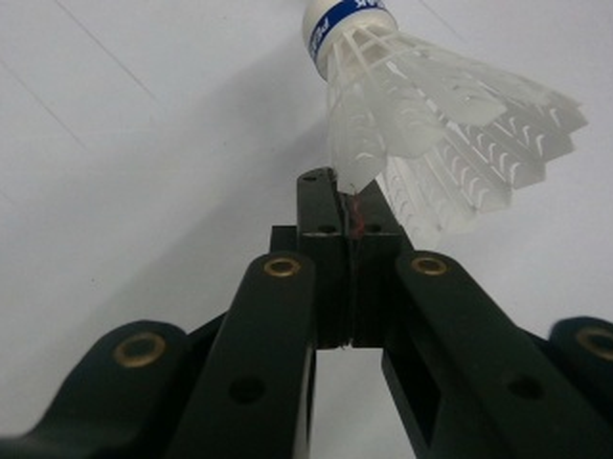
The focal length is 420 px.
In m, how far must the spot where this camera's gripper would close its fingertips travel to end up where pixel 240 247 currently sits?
0.05

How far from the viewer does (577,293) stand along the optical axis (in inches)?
6.47

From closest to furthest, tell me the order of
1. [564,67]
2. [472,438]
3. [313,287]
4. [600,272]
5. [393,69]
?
[472,438], [313,287], [393,69], [600,272], [564,67]

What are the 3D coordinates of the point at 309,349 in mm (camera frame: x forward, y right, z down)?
(62, 0, 18)

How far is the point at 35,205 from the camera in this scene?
0.14m

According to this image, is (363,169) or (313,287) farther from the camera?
(363,169)

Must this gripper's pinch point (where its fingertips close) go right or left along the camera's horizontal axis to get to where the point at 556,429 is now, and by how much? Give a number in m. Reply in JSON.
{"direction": "right", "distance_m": 0.022}

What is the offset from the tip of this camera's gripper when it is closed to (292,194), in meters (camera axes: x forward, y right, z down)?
(0.049, -0.011, -0.009)

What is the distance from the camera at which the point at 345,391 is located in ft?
0.47

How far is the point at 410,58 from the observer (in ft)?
0.31

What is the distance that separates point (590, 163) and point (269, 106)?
0.14m

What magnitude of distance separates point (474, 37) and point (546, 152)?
0.11 m

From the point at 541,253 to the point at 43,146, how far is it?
0.19 m

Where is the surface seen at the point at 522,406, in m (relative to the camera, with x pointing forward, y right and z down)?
(0.049, 0.026, 0.021)

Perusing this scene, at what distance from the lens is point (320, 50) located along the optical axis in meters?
0.11

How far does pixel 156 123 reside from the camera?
0.15 metres

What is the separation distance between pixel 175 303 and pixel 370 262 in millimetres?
82

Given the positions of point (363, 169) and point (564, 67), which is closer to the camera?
point (363, 169)

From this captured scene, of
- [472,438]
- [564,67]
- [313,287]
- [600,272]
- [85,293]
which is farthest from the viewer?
[564,67]

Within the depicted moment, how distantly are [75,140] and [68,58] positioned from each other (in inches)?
1.34

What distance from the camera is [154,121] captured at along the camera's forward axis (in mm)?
155

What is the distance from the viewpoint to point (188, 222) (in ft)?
0.48

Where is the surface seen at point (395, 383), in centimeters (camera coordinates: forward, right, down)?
(8.1, 1.7, 3.0)

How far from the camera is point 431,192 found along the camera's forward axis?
0.359 ft

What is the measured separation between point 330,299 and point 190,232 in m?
0.08

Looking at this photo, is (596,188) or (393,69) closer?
(393,69)

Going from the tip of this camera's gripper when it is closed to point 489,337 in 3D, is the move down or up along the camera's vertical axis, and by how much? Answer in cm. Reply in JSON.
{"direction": "down", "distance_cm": 2.0}
